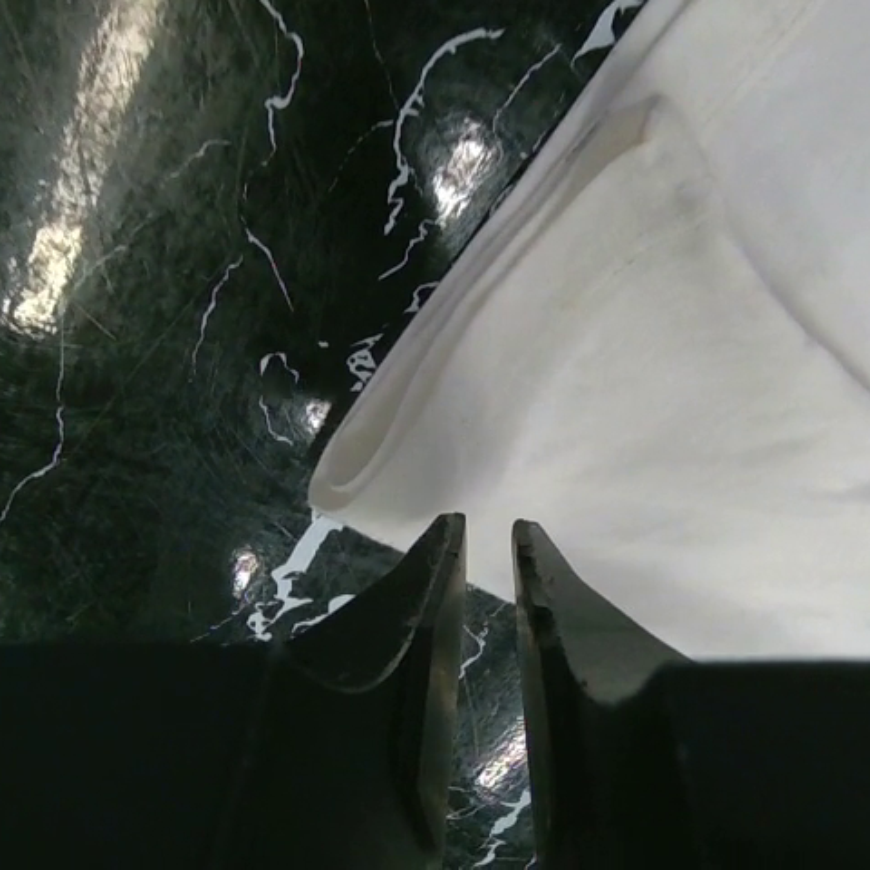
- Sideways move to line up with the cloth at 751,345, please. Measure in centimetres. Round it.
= right by 6
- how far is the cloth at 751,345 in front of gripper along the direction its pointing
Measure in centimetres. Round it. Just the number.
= 4
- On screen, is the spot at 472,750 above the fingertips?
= no
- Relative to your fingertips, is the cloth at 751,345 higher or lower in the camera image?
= higher
